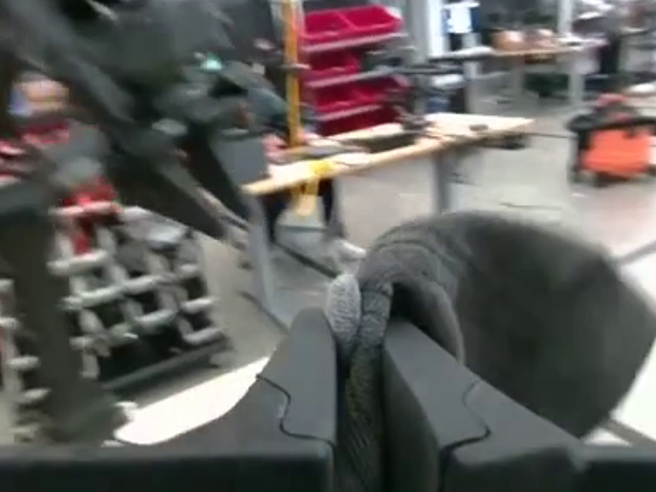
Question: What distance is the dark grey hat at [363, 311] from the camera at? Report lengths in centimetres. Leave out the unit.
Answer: 9.7

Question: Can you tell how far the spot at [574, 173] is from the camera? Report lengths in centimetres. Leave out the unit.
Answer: 434.4

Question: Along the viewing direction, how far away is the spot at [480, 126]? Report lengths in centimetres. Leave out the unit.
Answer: 301.3

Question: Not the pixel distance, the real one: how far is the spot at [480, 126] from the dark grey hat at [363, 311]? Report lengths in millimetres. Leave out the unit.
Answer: 3093

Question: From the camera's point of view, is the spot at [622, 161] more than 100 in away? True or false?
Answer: true

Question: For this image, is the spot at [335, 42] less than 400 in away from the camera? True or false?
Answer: true

